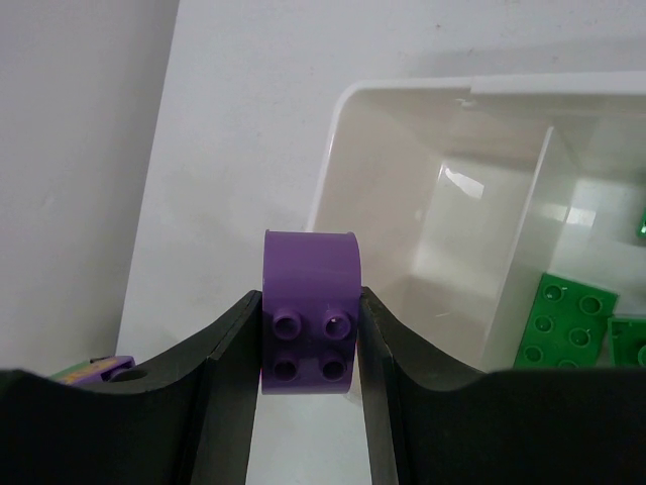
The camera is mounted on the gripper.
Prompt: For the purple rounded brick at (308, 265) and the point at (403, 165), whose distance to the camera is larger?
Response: point at (403, 165)

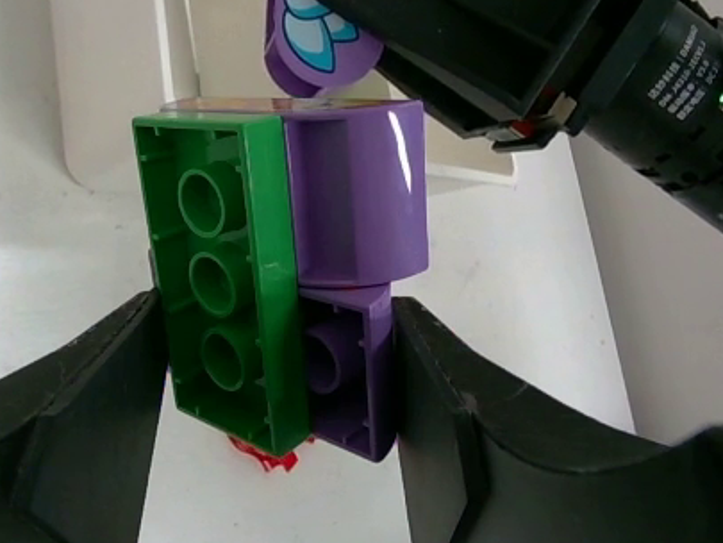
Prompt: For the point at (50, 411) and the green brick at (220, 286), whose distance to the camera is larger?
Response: green brick at (220, 286)

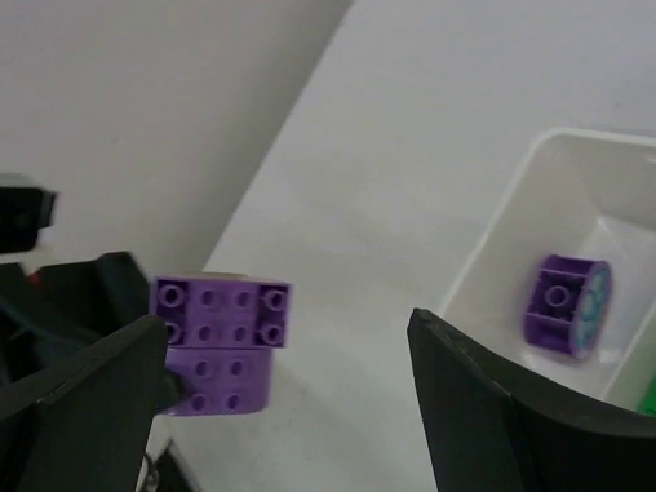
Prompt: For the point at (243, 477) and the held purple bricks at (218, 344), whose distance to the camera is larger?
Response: point at (243, 477)

